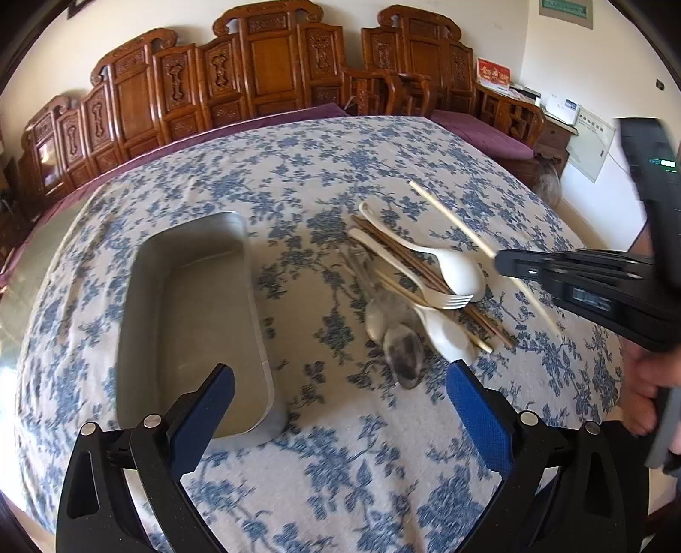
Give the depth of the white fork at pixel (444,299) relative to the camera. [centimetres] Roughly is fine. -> 23 cm
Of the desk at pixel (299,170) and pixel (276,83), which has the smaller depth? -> the desk at pixel (299,170)
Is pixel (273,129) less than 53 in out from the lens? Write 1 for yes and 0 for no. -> 1
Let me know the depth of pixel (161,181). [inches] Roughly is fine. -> 17 in
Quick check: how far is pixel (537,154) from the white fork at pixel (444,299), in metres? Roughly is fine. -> 1.55 m
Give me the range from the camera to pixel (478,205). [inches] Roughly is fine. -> 14 in
